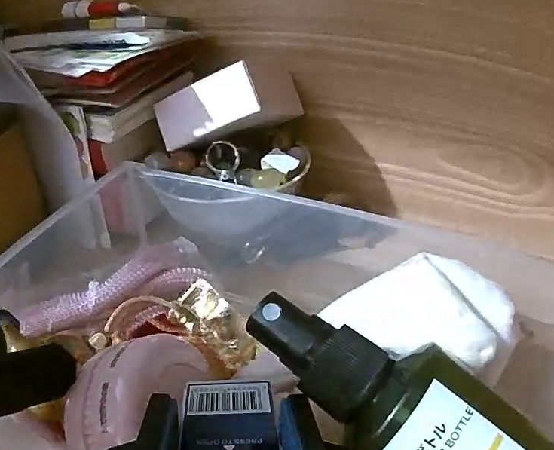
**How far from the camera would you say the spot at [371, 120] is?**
Its depth is about 12.5 inches.

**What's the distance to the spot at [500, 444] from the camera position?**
The spot at [500, 444] sits about 3.5 inches away.

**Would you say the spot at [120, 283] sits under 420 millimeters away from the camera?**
Yep

